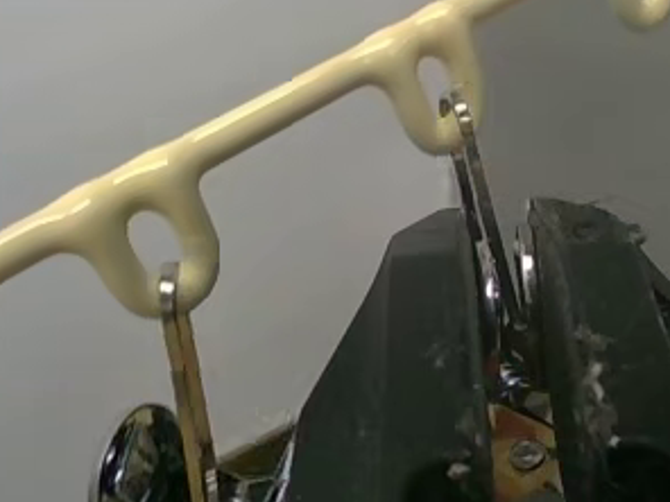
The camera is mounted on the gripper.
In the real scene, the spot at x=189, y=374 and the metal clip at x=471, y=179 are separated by 41 mm, point to point.
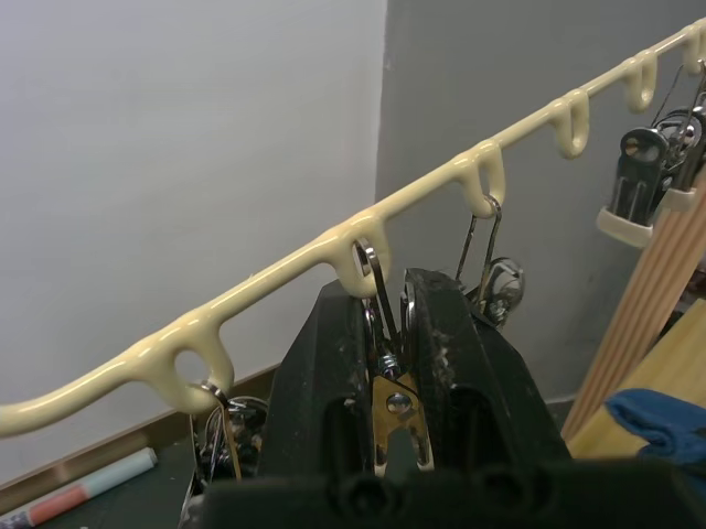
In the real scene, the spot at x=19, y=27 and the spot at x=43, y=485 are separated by 833 mm, point to point.
